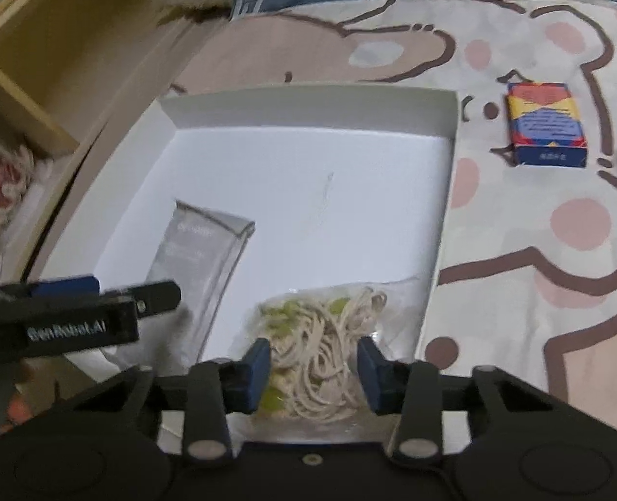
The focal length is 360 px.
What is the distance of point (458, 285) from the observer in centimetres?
20.8

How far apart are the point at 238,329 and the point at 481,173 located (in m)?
0.21

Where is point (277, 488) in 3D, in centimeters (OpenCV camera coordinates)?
(-0.5, 3.7, 4.7)

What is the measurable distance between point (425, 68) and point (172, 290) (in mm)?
309

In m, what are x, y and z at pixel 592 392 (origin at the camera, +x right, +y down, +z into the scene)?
(0.158, 0.079, 0.143)

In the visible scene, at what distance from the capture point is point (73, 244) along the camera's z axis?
0.30m

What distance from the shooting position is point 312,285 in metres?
0.24

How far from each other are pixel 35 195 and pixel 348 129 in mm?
513

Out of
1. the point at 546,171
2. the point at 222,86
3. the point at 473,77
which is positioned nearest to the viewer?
the point at 546,171

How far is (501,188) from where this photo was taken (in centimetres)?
23.2

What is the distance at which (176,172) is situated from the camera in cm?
35.2

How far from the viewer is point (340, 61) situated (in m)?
0.36

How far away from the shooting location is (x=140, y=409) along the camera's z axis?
6.7 cm

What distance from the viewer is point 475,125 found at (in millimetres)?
271

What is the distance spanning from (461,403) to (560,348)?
0.429 ft

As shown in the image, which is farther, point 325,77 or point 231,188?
point 325,77

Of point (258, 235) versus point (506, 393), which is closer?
point (506, 393)

